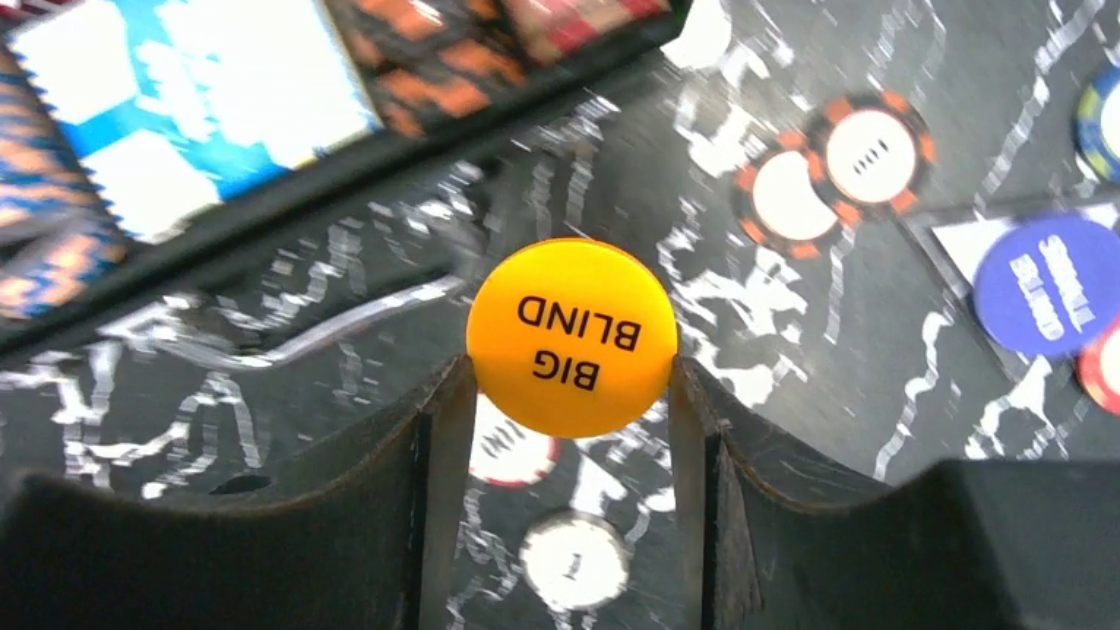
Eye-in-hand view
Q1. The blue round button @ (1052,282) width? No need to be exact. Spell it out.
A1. Five centimetres.

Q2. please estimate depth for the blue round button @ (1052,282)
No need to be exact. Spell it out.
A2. Twenty centimetres.

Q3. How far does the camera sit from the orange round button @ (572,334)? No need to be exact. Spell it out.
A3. Fourteen centimetres.

